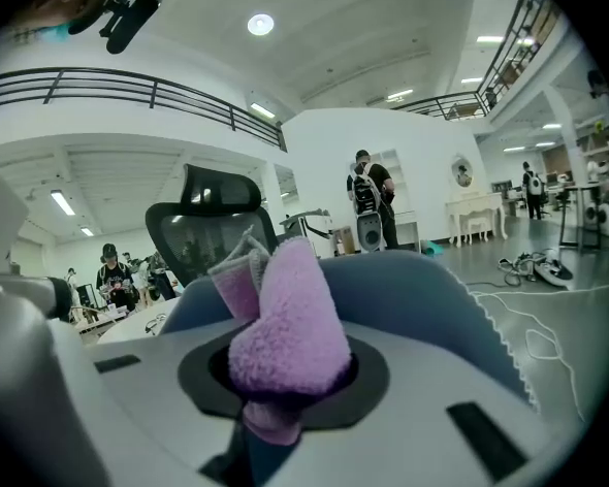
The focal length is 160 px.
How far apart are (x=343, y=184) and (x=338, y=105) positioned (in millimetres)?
5193

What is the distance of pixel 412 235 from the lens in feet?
7.765

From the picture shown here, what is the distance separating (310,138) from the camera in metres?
2.978

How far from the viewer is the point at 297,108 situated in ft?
14.288

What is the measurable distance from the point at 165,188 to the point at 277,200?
2.540m

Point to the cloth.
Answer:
(288,318)

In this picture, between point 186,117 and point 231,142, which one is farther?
point 231,142

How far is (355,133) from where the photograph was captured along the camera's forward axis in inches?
99.00

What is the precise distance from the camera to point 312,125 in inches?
113.64

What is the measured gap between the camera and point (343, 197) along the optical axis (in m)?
2.884

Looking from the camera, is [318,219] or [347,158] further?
[347,158]

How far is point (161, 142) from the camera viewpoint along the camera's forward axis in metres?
1.191

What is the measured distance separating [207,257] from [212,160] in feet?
9.471

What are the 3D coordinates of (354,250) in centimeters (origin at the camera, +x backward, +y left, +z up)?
(-302.0, -98.6, -13.4)

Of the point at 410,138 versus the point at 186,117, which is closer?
the point at 186,117

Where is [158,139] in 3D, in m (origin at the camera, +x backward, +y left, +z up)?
(-1.114, 1.637, 1.186)

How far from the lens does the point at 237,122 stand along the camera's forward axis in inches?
89.23

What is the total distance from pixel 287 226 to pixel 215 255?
1.886 meters
